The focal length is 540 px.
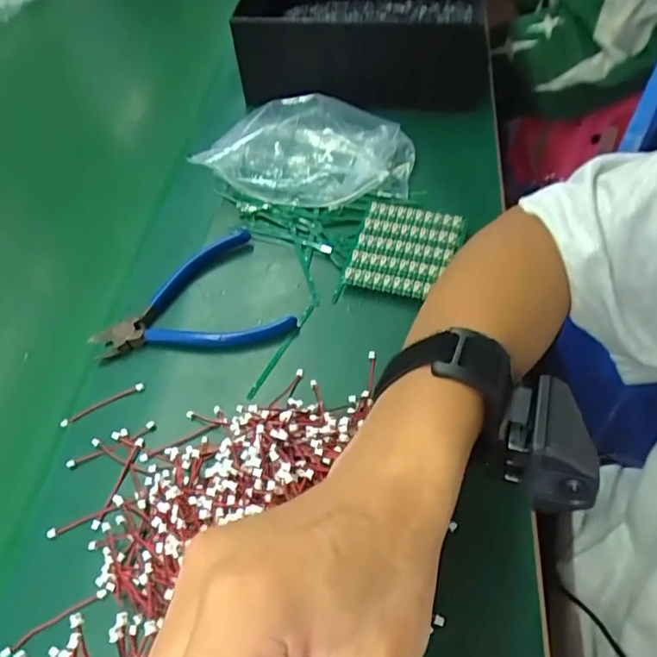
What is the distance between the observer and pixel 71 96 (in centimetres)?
103.5

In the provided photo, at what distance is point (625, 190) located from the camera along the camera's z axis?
28.3cm

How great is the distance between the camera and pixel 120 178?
118.5 cm

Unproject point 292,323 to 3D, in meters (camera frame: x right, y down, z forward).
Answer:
(-0.026, -0.003, 0.395)

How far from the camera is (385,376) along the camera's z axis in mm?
253

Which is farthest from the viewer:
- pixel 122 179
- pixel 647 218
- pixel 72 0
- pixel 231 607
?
pixel 122 179

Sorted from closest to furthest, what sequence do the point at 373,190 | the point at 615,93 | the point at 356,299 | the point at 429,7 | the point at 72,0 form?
the point at 356,299 < the point at 373,190 < the point at 429,7 < the point at 72,0 < the point at 615,93

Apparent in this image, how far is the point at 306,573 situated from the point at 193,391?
237 millimetres

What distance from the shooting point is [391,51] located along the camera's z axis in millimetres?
595

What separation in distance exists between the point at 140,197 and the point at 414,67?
30.76 inches

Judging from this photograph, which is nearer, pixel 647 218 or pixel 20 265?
pixel 647 218

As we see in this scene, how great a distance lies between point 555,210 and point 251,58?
0.382 metres

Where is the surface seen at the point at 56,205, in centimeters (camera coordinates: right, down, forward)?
(-59.4, -26.8, 118.1)

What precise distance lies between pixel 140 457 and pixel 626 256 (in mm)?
308

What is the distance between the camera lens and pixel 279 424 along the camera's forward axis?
328 millimetres

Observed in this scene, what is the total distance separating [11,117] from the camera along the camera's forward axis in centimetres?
103.8

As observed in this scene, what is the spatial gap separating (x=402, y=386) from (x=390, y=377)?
1.1 centimetres

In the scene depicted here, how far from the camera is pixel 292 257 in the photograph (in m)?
0.441

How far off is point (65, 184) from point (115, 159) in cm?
12.1

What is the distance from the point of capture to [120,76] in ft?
3.328

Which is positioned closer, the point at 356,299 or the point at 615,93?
the point at 356,299

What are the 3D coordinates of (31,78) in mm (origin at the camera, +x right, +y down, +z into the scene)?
(-544, -458, 991)

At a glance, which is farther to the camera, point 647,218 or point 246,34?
point 246,34
